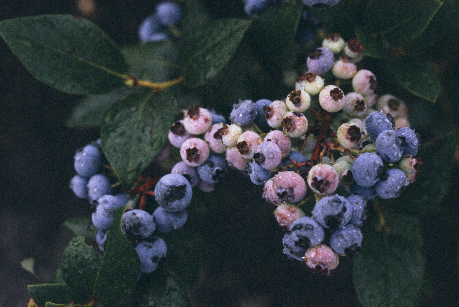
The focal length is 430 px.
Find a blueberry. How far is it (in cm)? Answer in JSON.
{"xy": [173, 192], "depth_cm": 17.2}
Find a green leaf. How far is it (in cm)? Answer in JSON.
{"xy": [136, 132], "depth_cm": 19.5}
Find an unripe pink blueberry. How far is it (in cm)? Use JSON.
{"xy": [289, 186], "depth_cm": 14.9}
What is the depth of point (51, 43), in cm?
18.8
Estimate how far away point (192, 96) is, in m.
0.254
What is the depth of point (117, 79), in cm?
21.2
